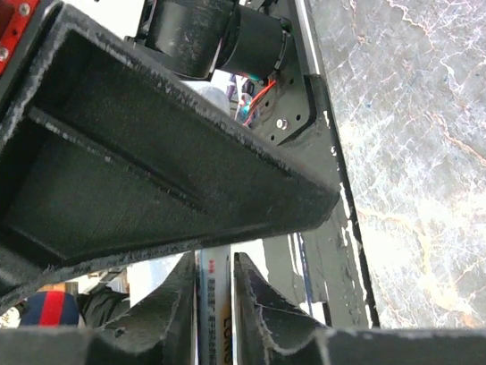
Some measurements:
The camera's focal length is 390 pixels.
The straight-line distance between the gripper tips and the white printed pen barrel is 1.4 inches.
